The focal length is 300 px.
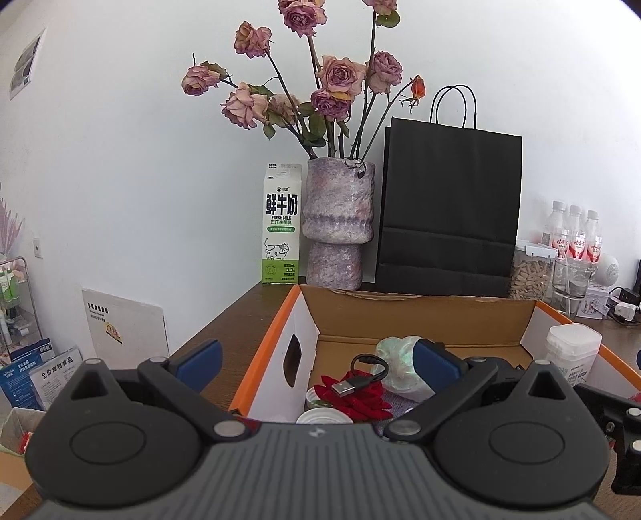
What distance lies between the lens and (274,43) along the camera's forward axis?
552mm

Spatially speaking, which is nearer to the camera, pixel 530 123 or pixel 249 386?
pixel 249 386

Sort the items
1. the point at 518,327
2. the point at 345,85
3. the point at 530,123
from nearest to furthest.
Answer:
1. the point at 518,327
2. the point at 345,85
3. the point at 530,123

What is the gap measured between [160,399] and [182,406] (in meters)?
0.012

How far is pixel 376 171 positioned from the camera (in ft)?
1.886

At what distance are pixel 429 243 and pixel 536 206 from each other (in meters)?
0.311

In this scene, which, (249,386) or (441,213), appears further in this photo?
(441,213)

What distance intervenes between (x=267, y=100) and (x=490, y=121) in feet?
1.515

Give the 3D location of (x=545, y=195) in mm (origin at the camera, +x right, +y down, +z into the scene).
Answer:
(514, -165, 518)

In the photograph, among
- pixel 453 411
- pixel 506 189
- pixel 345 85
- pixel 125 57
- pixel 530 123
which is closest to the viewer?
pixel 453 411

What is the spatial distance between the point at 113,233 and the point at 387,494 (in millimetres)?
972

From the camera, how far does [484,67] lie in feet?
1.567

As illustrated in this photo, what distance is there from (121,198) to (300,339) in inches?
29.84

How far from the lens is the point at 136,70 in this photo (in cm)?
62.2

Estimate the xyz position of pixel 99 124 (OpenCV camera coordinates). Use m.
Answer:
(-0.703, -0.462, 0.686)

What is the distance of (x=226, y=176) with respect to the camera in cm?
65.2

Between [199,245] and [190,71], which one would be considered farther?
[199,245]

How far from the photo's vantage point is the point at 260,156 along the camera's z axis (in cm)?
62.7

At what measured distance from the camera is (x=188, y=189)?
67.7 cm

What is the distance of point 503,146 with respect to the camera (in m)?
0.424

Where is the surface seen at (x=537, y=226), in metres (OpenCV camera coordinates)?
(0.495, -0.093, 0.539)

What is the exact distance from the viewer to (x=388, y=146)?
49.7 centimetres

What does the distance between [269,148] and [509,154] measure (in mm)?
491
